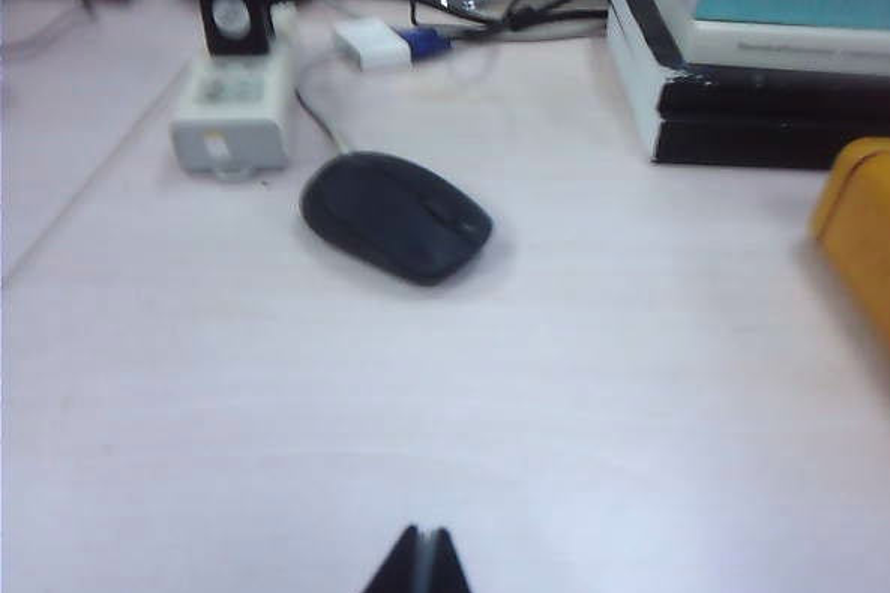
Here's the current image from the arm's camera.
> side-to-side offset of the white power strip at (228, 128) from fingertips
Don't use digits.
Left by thirteen centimetres.
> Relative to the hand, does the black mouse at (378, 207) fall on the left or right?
Left.
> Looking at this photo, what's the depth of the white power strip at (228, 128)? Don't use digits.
Thirty-six centimetres.
